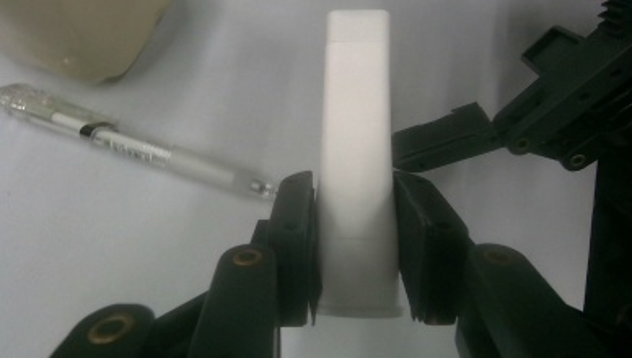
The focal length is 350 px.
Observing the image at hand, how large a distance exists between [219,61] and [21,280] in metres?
0.135

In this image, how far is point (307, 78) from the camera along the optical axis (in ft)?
0.620

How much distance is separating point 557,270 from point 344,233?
0.500 feet

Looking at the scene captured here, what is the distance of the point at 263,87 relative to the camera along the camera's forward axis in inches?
7.31

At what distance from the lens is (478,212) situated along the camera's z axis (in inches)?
6.99

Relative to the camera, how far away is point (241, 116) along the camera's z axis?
180 millimetres

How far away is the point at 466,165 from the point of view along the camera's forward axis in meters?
0.184

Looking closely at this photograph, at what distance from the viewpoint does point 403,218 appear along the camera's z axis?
7.6 cm

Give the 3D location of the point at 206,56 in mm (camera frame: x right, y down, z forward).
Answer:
(-58, -65, 187)

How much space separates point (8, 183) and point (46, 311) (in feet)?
0.202

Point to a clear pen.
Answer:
[122,142]

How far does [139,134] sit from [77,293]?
7.6 centimetres

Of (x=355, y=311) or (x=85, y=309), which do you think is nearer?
(x=355, y=311)

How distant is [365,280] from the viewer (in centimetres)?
7.7

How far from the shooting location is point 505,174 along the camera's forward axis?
184 mm

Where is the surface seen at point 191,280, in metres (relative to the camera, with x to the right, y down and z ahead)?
(-0.055, 0.045, 0.158)

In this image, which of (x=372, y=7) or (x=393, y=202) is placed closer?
(x=393, y=202)

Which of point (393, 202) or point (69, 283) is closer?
point (393, 202)
